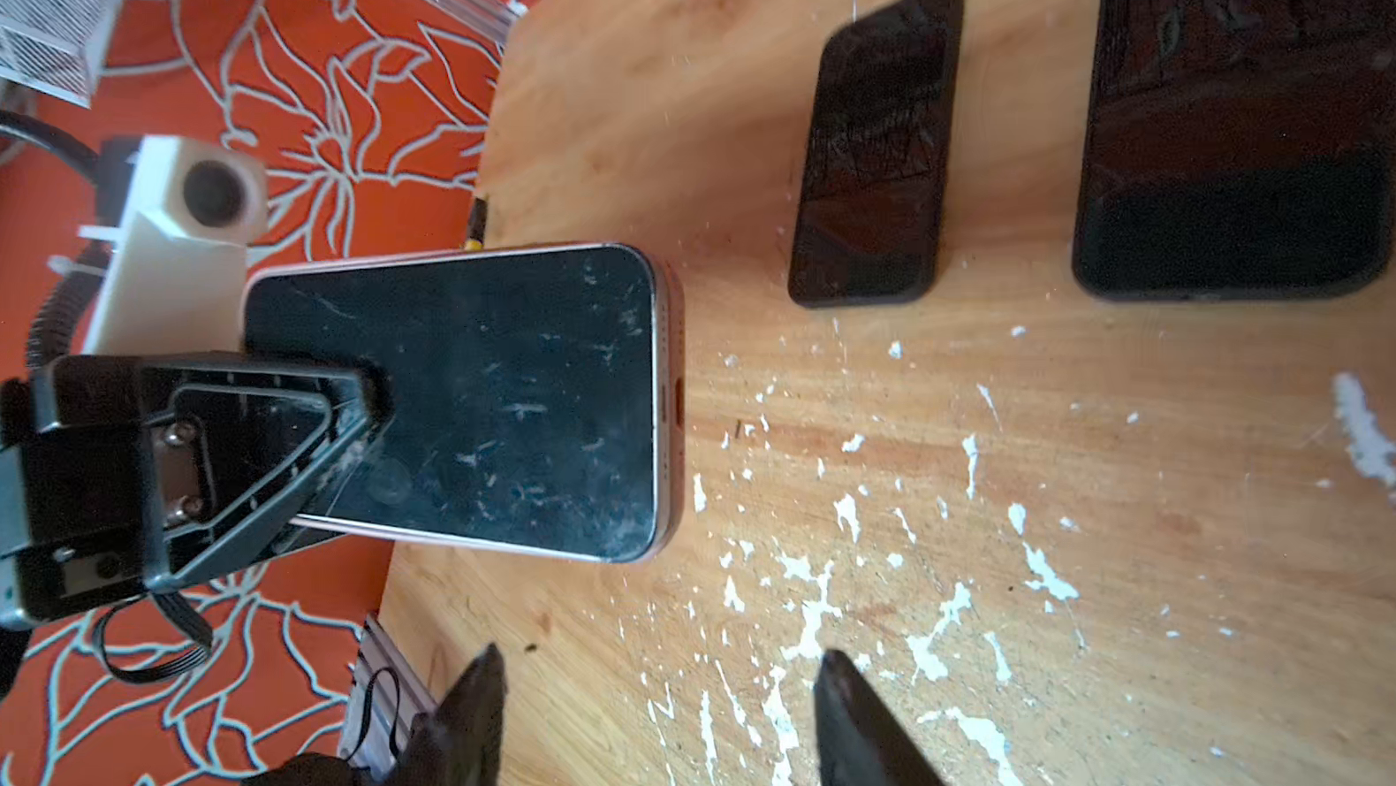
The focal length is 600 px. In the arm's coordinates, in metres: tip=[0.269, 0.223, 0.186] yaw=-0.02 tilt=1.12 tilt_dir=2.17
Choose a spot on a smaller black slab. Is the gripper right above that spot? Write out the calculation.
Smaller black slab: at (876, 150)
Spot straight below the gripper: (1056, 626)
Error right in the image ≈ -0.034 m
Error up in the image ≈ 0.199 m
Image right, in the arm's axes = (cos(yaw), sin(yaw)) = (cos(-0.02), sin(-0.02)) = (1.000, -0.020)
Image up, in the arm's axes = (-sin(yaw), cos(yaw)) = (0.020, 1.000)
Move = error right * image right + error up * image up = -0.034 * (1.000, -0.020) + 0.199 * (0.020, 1.000) = (-0.030, 0.200) m
New position = tip + move = (0.269, 0.223) + (-0.030, 0.200) = (0.239, 0.423) m
Length of the move = sqrt((-0.030)^2 + 0.200^2) = 0.202 m
Lined up (within 0.02 m)? 0.202 >= 0.02, so no
